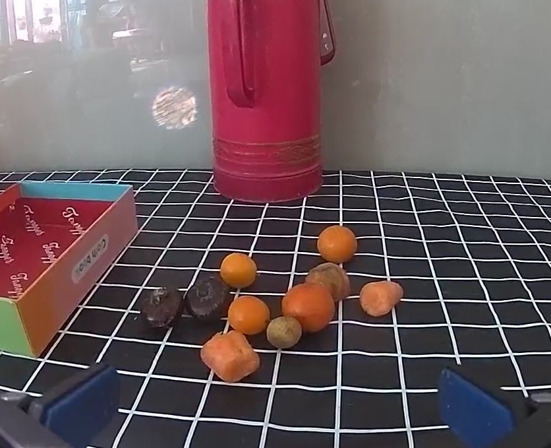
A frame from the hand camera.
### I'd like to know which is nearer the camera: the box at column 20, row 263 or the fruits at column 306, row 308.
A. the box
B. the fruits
B

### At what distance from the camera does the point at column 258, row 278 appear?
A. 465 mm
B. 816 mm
A

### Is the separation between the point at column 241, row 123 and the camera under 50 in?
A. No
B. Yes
B

